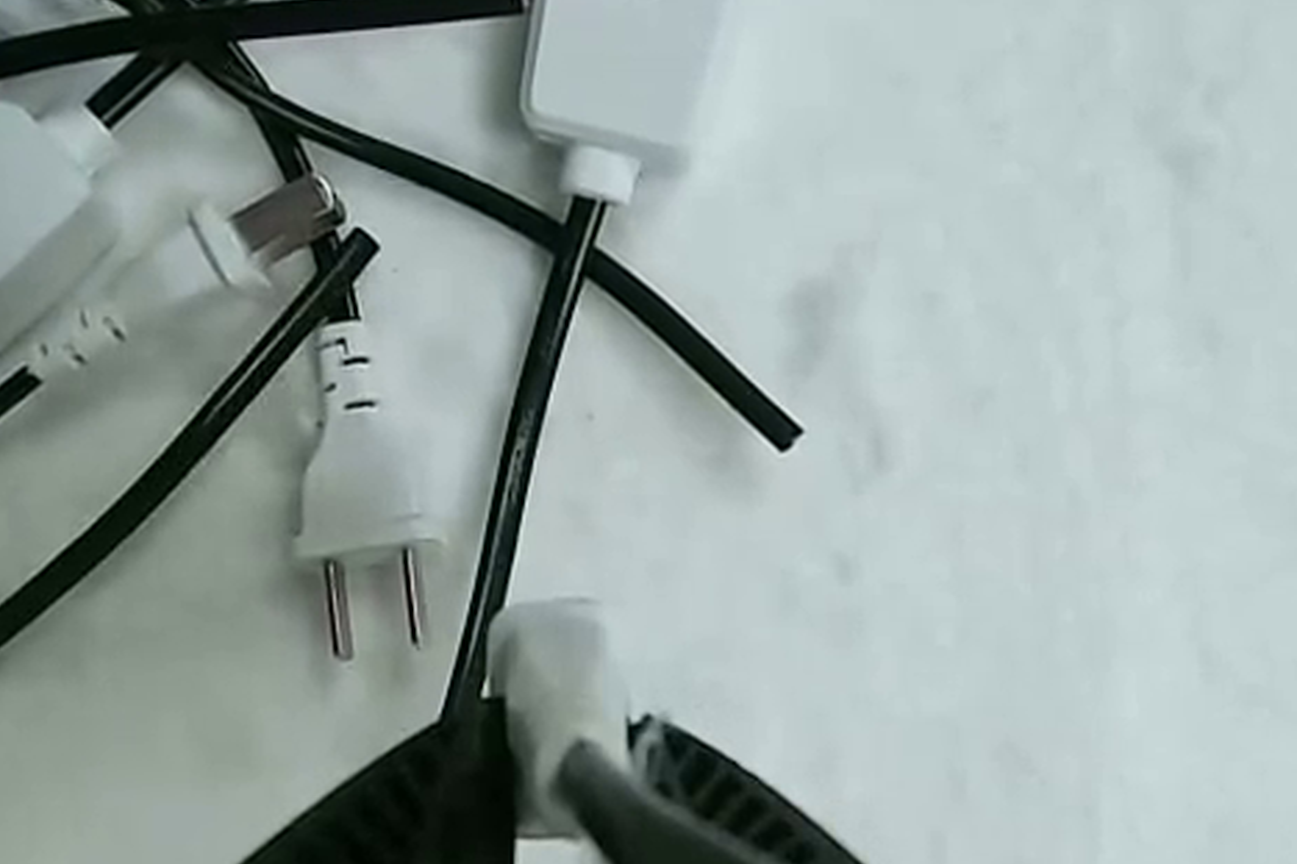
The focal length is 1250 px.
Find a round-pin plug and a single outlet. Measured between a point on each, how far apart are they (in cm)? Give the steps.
Round-pin plug: at (367, 487), depth: about 19.9 cm
Single outlet: at (631, 1), depth: about 18.2 cm
Offset in the image plane: about 8.1 cm
Depth offset = 19.9 - 18.2 = 1.7 cm
Total distance = sqrt(offset in the image plane^2 + depth offset^2) = sqrt(8.1^2 + 1.7^2) = 8.3 cm
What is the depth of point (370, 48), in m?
0.20
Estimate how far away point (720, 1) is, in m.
0.18
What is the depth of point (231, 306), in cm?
20.3
